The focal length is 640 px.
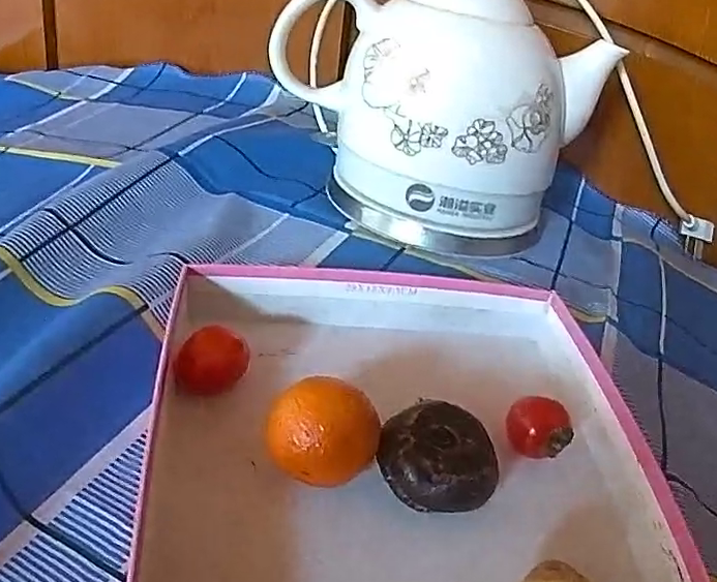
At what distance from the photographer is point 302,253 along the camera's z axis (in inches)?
14.52

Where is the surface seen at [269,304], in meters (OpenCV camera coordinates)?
(-0.042, 0.006, 0.300)

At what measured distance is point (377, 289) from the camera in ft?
0.999

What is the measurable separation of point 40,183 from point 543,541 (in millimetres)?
393

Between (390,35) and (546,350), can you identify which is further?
(390,35)

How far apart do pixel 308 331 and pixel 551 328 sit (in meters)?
0.121

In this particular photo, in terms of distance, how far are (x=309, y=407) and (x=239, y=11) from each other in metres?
0.522

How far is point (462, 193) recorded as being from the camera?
0.385 meters

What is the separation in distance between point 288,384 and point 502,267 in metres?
0.185

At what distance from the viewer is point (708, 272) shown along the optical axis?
487 millimetres

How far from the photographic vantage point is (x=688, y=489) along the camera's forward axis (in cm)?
25.5

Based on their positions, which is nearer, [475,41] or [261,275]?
[261,275]

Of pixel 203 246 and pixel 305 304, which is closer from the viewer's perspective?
pixel 305 304

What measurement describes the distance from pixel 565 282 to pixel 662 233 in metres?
0.200

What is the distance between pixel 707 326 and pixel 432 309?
0.742ft

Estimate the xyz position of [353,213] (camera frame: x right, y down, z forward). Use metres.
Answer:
(-0.002, -0.051, 0.422)

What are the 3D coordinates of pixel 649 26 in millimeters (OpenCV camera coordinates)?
(255, -231, 470)

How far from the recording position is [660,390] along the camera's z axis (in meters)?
0.318

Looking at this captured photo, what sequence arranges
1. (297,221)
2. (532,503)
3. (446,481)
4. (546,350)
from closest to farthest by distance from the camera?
(446,481)
(532,503)
(546,350)
(297,221)

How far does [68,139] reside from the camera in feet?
1.613

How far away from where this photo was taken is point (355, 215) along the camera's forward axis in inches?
16.53

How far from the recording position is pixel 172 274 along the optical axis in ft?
1.008

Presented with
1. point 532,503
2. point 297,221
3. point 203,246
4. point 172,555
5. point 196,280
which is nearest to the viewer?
point 172,555
